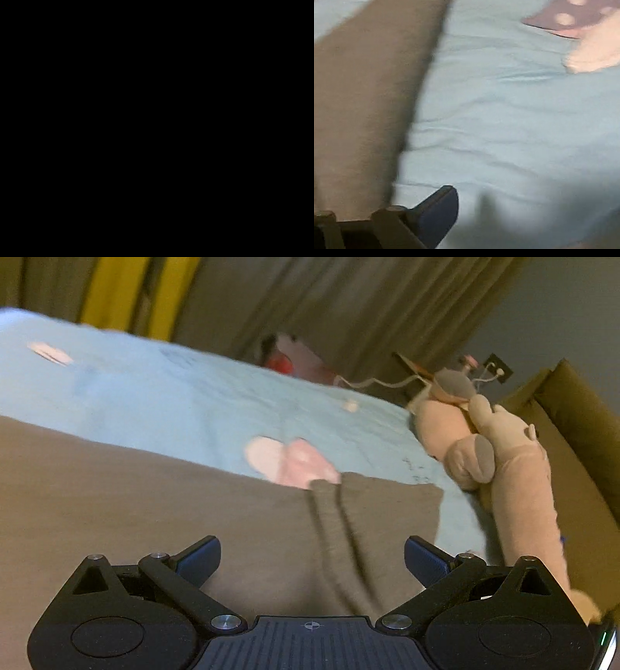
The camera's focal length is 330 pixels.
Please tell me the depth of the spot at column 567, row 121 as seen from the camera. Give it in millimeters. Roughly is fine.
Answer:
209 mm.
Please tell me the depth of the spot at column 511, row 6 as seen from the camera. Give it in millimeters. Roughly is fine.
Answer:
297 mm.
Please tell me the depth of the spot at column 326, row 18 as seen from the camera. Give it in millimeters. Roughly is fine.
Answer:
429 mm.
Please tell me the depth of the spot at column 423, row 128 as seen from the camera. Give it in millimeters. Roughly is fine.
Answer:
246 mm.
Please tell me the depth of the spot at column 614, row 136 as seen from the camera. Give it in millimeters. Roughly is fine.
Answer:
192 mm.
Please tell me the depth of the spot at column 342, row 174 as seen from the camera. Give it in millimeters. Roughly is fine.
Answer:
229 mm.
